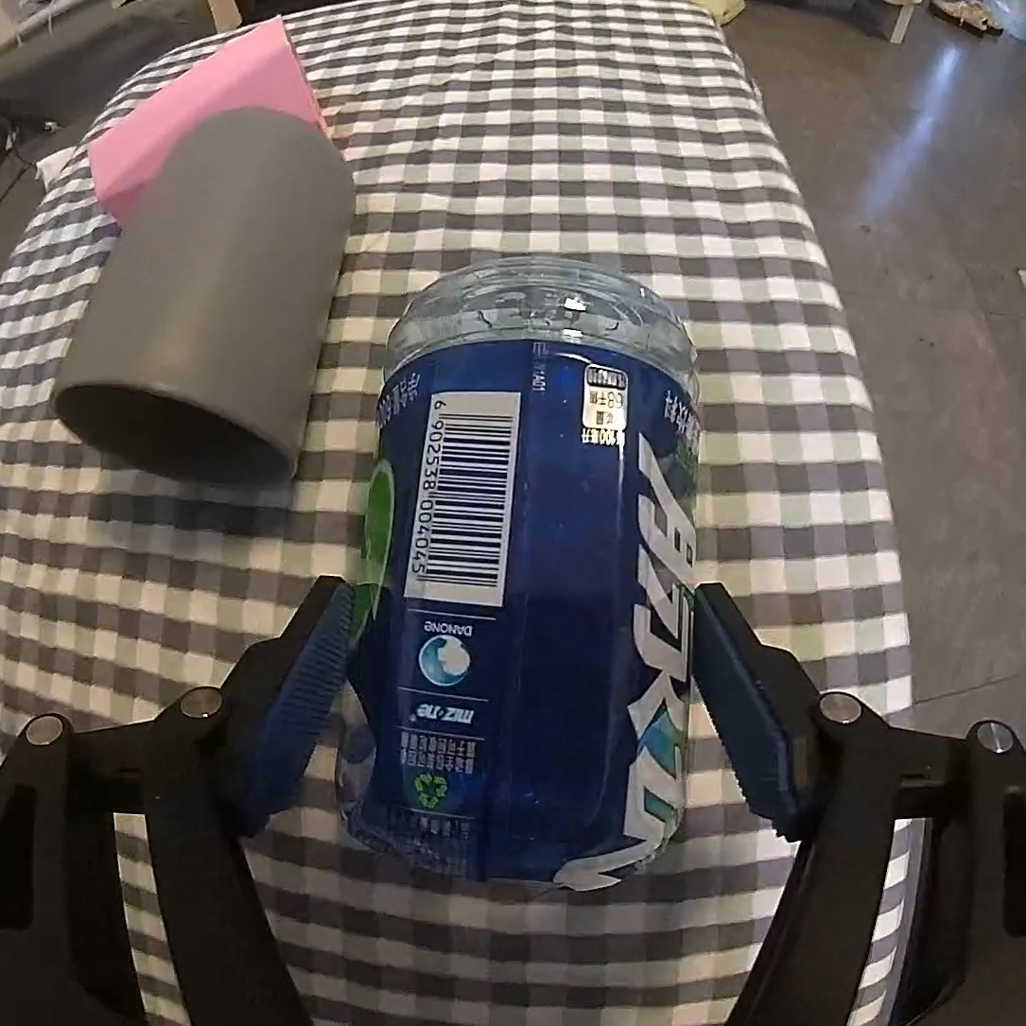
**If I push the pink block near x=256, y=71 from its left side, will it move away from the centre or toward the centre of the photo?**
Toward the centre.

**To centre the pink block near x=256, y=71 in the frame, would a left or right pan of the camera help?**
Left.

